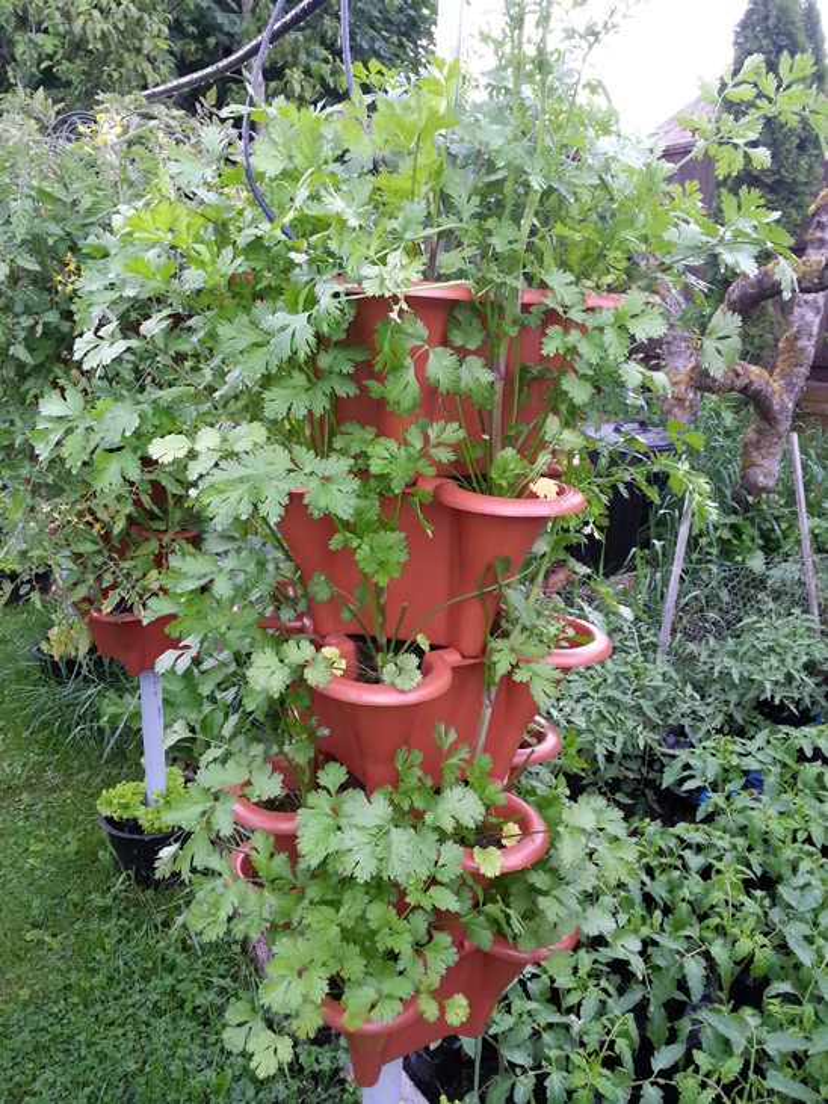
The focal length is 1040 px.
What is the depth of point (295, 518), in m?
1.09
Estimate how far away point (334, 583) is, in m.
1.11
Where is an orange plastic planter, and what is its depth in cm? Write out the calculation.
Pixel: (434, 562)
Endpoints: (307, 577), (585, 505)
Size in pixels = √((585 − 307)² + (577 − 505)²) = 287 px
Physical size ≈ 30.2 cm
Depth = focal length × physical size / size in pixels = 1040 × 30.2 / 287 = 109.4 cm
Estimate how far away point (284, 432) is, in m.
1.11
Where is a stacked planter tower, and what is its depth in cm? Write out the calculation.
Pixel: (444, 687)
Endpoints: (390, 1098), (438, 289)
Size in pixels = √((438 − 390)² + (1098 − 289)²) = 810 px
Physical size ≈ 86.3 cm
Depth = focal length × physical size / size in pixels = 1040 × 86.3 / 810 = 110.8 cm
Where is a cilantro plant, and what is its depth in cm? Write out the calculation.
Pixel: (383, 891)
Endpoints: (197, 932), (623, 841)
Size in pixels = √((623 − 197)² + (932 − 841)²) = 436 px
Physical size ≈ 45.4 cm
Depth = focal length × physical size / size in pixels = 1040 × 45.4 / 436 = 108.3 cm
